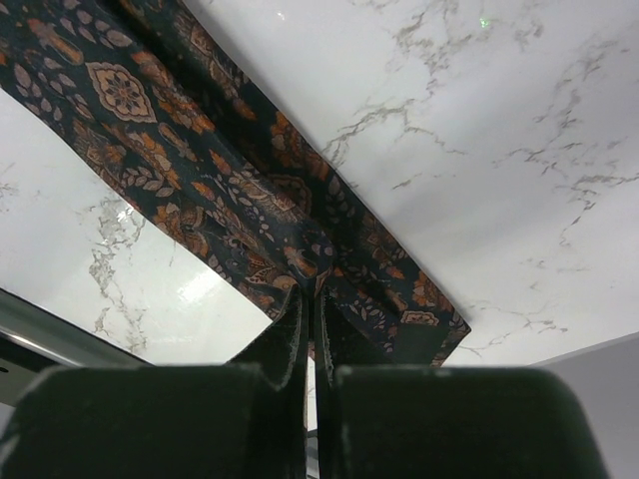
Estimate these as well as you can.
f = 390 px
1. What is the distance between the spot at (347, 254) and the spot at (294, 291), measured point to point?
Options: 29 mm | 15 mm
29 mm
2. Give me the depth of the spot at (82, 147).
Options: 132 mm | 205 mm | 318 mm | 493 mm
132 mm
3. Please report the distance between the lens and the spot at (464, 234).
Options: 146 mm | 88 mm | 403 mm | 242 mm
146 mm
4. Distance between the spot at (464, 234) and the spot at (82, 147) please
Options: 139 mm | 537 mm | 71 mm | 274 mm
139 mm
